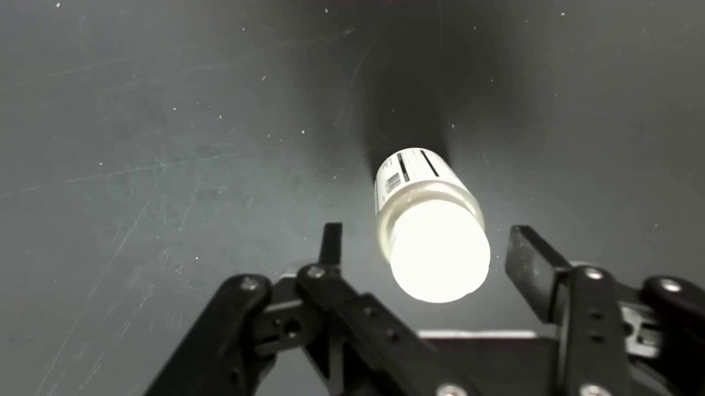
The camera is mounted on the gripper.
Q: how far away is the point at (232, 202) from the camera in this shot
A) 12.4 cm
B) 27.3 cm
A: B) 27.3 cm
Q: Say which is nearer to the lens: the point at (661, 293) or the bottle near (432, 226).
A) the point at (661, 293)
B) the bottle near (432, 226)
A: A) the point at (661, 293)
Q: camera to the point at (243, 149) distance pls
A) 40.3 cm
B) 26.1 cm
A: B) 26.1 cm
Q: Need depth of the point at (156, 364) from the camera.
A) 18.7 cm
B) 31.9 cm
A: B) 31.9 cm
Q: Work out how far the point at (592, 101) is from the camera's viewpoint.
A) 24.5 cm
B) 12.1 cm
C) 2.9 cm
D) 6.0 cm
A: A) 24.5 cm
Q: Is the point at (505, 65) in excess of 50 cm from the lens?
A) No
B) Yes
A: A) No
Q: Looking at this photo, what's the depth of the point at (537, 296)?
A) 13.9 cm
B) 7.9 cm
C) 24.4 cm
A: A) 13.9 cm
